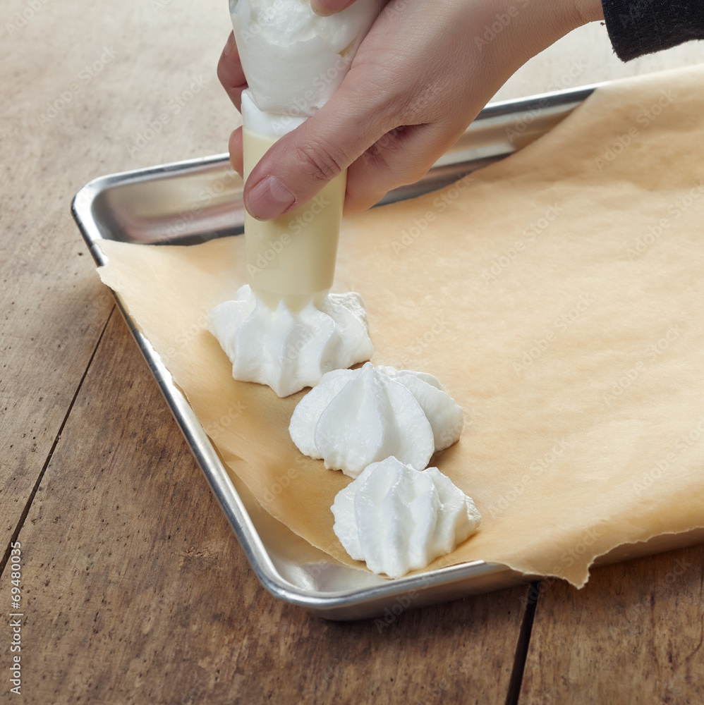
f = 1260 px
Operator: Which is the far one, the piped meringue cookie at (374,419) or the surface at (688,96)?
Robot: The surface at (688,96).
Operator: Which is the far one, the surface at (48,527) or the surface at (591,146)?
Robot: The surface at (591,146).
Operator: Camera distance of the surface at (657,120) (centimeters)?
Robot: 60 cm.
